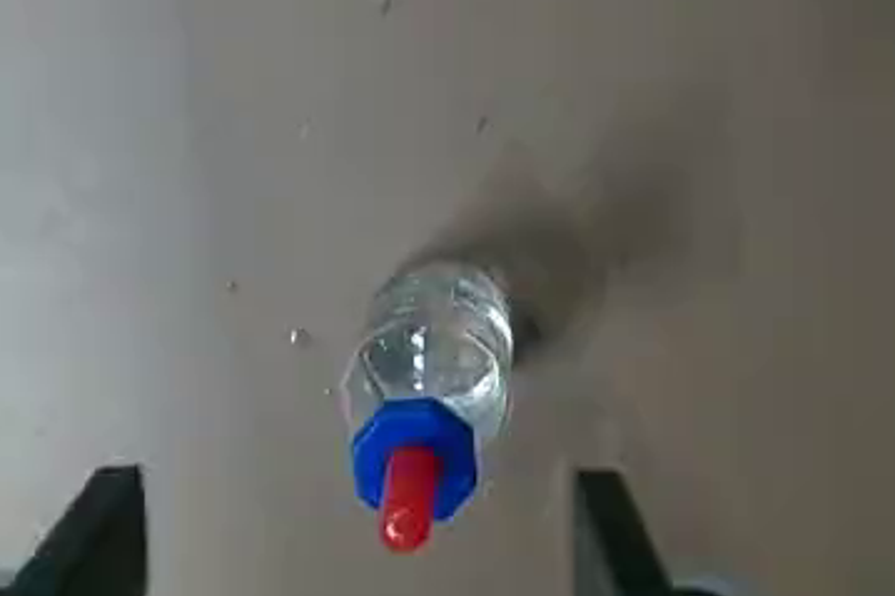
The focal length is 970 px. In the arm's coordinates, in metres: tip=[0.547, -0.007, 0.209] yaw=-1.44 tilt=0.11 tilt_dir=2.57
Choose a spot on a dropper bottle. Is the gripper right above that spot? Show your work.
Dropper bottle: at (427, 395)
Going straight down, the gripper lands at: (437, 194)
Offset right in the image ≈ 0.002 m
Offset up in the image ≈ -0.040 m
Image right, in the arm's axes = (cos(yaw), sin(yaw)) = (cos(-1.44), sin(-1.44)) = (0.130, -0.991)
Image up, in the arm's axes = (-sin(yaw), cos(yaw)) = (0.991, 0.130)
Move = offset right · image right + offset up · image up = 0.002 · (0.130, -0.991) + (-0.040) · (0.991, 0.130) = (-0.039, -0.007) m
Target = tip + move = (0.547, -0.007) + (-0.039, -0.007) = (0.508, -0.014) m
Distance to move = √((-0.039)² + (-0.007)²) = 0.040 m
Lined up (within 0.02 m)? 0.040 ≥ 0.02, so no
